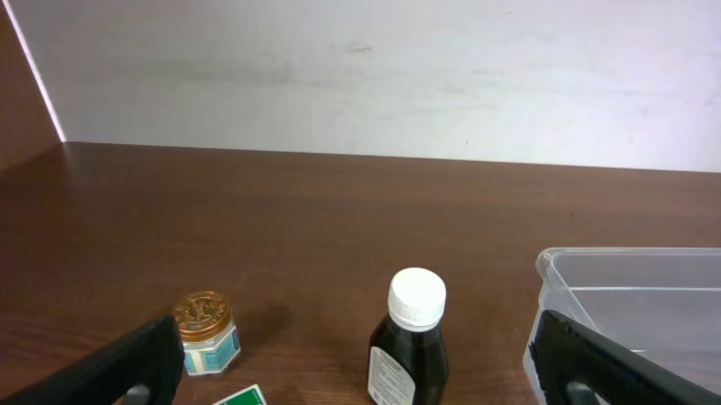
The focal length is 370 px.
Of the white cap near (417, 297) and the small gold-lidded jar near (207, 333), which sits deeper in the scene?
small gold-lidded jar

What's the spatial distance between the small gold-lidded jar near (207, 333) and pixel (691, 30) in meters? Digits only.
0.716

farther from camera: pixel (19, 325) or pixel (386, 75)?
pixel (386, 75)

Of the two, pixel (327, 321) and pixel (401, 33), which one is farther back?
pixel (401, 33)

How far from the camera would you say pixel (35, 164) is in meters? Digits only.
0.562

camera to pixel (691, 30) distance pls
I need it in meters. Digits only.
0.517

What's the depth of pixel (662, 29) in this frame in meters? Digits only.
0.518

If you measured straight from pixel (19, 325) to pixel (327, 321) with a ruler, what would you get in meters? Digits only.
0.254

